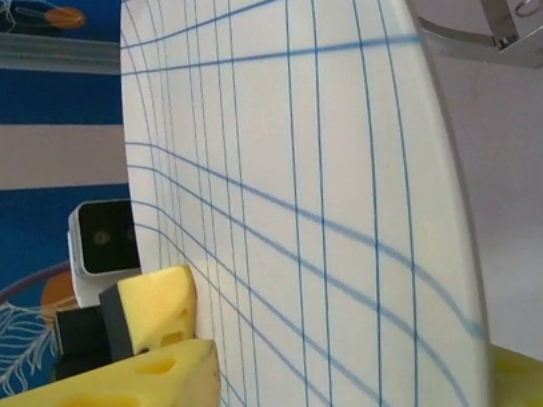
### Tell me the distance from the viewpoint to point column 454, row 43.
32.9 centimeters.

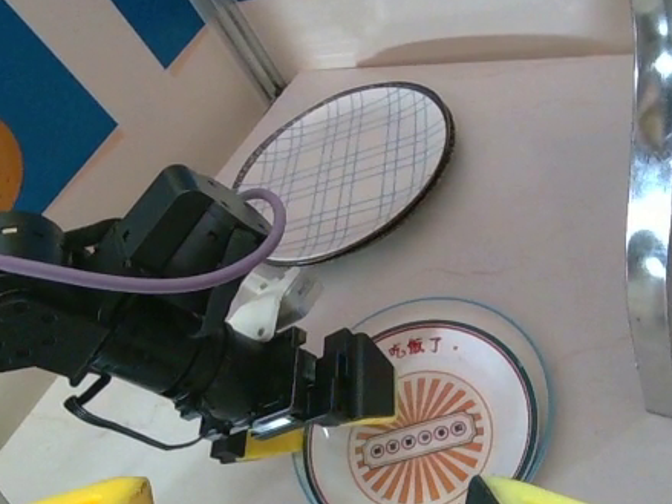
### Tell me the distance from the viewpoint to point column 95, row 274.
28.3 centimeters.

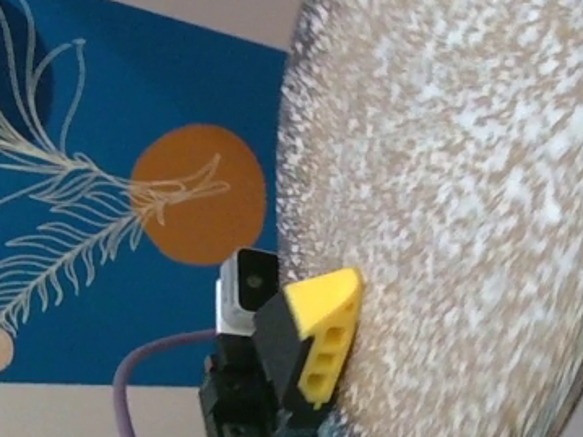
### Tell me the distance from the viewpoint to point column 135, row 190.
72.9 centimeters.

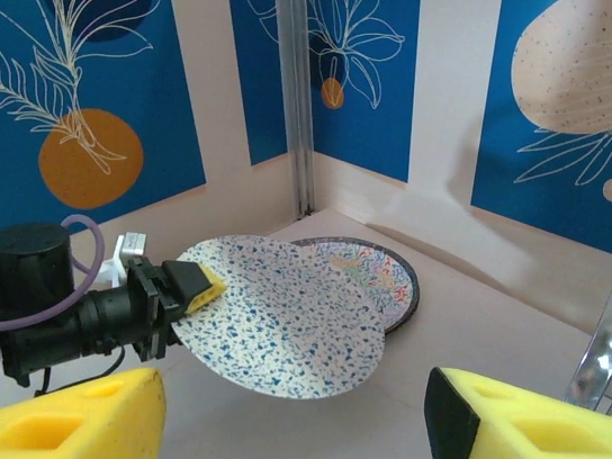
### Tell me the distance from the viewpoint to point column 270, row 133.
91.6 centimeters.

